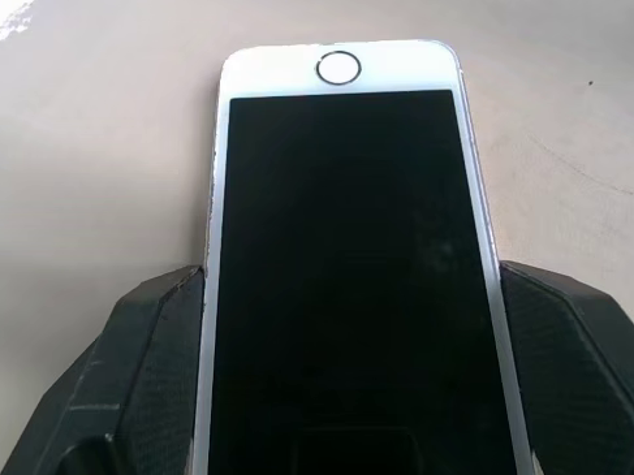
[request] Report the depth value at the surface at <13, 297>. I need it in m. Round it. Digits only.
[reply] 0.11
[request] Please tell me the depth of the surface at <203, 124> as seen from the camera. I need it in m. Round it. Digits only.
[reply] 0.13
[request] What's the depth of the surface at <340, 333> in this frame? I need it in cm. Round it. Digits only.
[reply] 9
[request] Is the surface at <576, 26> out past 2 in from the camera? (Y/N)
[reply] Y.
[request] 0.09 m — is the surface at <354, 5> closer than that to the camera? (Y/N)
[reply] N.
